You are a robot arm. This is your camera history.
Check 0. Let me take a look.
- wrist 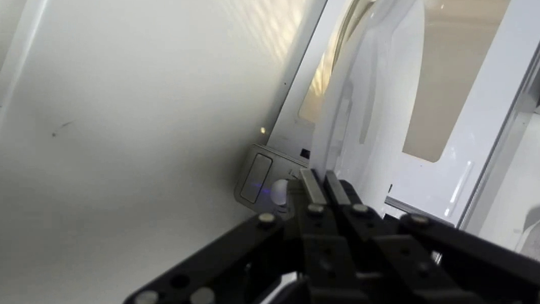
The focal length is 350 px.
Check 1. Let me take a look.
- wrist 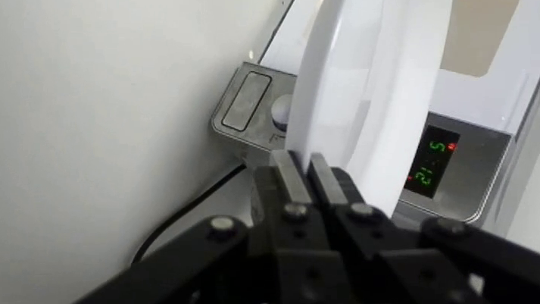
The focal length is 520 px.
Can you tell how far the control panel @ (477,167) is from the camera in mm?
407 mm
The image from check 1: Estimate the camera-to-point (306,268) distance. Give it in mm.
100 mm
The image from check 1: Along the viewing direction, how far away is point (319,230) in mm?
123 mm
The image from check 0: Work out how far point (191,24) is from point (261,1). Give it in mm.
104 mm
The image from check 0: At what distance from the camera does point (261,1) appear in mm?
397 mm
